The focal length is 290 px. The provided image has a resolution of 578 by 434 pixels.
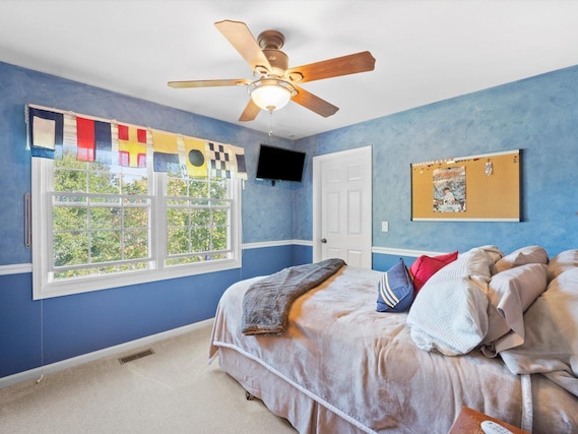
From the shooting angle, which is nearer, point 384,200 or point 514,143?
point 514,143

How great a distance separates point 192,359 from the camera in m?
2.60

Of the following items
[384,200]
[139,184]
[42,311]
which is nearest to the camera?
[42,311]

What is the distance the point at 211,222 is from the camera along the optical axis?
11.5 feet

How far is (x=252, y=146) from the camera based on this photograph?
12.8ft

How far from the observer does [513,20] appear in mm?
1780

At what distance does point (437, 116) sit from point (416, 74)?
785 millimetres

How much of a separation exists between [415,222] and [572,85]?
1.65m

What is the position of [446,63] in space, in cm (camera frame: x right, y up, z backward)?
(122, 119, -227)

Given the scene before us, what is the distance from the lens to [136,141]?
2.76 metres

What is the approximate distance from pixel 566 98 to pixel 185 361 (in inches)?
153

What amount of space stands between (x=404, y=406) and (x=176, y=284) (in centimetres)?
257

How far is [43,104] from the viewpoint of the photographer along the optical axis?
2334 millimetres

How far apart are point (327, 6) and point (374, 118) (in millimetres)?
2057

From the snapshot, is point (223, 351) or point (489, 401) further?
point (223, 351)

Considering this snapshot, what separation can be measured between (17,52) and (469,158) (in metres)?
3.85

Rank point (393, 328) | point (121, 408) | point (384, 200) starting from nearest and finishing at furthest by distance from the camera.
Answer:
point (393, 328) < point (121, 408) < point (384, 200)

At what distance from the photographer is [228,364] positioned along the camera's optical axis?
2.23 meters

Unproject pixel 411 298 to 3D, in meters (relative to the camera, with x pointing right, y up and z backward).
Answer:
(0.70, -0.46, -1.67)

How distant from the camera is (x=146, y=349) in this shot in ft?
9.12

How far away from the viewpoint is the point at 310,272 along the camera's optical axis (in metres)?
2.46

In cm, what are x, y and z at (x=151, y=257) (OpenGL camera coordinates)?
(-144, -43, -299)

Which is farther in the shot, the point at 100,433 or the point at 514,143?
the point at 514,143
